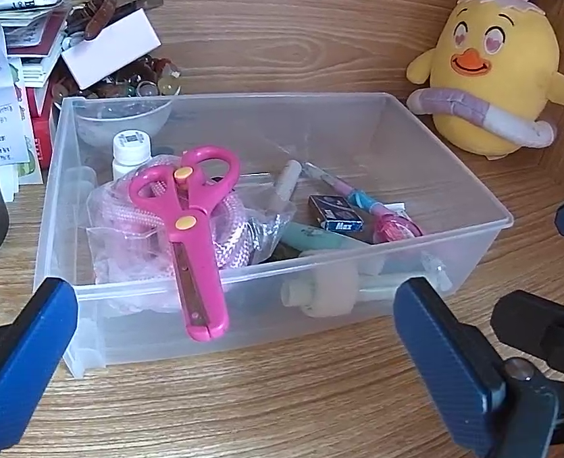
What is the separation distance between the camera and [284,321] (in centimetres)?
21.4

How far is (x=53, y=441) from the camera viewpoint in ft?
0.531

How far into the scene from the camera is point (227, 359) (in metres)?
0.219

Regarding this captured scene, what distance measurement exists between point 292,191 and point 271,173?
0.031 m

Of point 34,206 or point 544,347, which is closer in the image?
point 544,347

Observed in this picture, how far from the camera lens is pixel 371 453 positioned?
7.48 inches

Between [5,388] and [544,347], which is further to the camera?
[544,347]

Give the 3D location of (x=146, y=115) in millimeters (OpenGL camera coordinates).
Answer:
(-93, 78, -268)

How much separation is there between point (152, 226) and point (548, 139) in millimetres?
369

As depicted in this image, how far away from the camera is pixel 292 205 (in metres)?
0.317

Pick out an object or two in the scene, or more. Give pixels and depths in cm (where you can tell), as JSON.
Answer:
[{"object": "yellow chick plush", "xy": [494, 70], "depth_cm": 34.4}, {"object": "clear plastic box", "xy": [440, 164]}]

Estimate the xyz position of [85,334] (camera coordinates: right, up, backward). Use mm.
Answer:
(-85, -49, -166)

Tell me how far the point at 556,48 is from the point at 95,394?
0.482 m

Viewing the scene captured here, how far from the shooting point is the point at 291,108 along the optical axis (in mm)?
302

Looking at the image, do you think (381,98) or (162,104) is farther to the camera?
(381,98)

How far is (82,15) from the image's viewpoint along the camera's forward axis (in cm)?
27.4

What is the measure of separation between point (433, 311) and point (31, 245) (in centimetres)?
25.1

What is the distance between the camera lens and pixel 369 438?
196 mm
